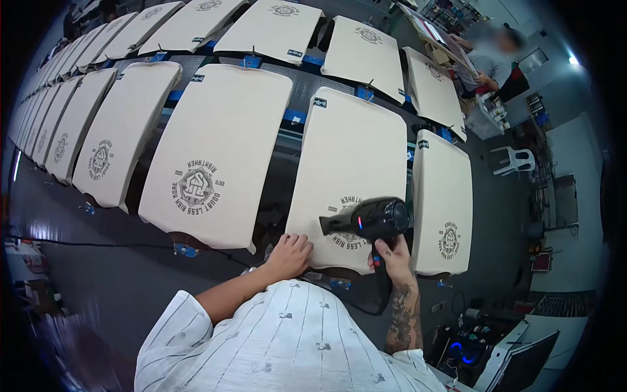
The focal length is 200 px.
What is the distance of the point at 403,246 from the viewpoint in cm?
36.1

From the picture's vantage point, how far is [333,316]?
326mm

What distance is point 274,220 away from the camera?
2.707ft

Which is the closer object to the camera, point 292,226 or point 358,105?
point 292,226

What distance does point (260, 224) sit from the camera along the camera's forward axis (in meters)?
0.808

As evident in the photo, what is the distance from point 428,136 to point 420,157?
119 millimetres

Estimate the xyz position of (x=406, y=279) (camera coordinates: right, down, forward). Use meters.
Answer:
(0.190, 0.164, 0.341)

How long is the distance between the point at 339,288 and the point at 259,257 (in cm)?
31.8

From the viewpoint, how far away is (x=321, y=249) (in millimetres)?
605

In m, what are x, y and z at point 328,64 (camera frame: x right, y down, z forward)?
(0.076, -0.580, 0.734)

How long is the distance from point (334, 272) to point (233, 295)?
1.140ft

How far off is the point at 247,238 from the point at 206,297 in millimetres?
218

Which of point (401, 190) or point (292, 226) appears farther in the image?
point (401, 190)

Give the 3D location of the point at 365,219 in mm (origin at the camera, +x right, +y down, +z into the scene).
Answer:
(120, 48, 431)

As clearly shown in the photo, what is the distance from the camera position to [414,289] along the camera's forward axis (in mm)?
335

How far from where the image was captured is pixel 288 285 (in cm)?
40.9

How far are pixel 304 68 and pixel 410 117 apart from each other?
1383 millimetres

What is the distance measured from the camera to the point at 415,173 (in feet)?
2.628

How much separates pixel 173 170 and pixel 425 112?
110.9cm

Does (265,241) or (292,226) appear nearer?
(292,226)

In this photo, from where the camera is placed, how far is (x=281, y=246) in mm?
513
